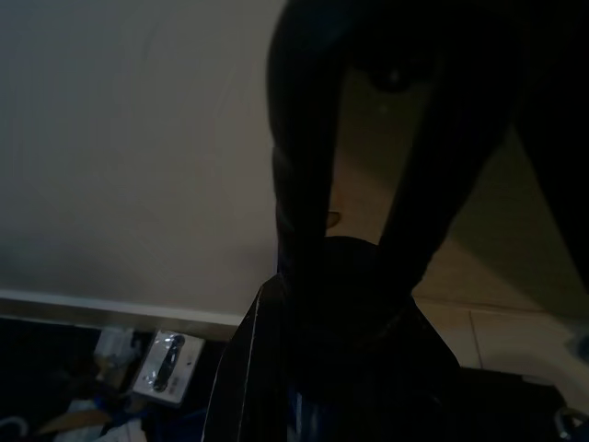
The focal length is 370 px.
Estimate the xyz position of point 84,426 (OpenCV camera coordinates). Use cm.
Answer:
(-34.6, 34.8, 60.8)

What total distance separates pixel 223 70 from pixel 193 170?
0.406 feet

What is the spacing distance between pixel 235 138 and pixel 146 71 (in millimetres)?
91

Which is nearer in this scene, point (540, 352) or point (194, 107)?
point (194, 107)

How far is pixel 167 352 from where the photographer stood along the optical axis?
68.5 centimetres

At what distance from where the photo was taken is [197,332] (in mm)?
708

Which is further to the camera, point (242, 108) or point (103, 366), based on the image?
point (103, 366)

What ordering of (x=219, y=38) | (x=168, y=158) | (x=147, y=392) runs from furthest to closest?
(x=147, y=392), (x=168, y=158), (x=219, y=38)

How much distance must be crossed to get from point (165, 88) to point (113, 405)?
22.48 inches

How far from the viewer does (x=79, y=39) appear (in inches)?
11.10

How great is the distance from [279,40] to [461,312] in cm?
86.7

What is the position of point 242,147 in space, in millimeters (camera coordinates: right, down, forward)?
(-49, -66, 353)

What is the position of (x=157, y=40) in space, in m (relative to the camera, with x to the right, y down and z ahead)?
(-0.102, -0.133, 0.277)

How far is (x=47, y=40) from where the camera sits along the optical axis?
0.286 meters

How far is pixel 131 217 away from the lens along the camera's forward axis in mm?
459

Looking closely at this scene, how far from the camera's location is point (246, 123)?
331 millimetres

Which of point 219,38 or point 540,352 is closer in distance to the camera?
point 219,38

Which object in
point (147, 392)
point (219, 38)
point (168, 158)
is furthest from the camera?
point (147, 392)

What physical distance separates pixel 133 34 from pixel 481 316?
2.752 ft

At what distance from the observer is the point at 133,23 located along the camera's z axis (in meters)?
0.269

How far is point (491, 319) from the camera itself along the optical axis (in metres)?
0.810

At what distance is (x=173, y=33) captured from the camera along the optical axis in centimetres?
27.2

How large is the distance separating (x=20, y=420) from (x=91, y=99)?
1.928 ft
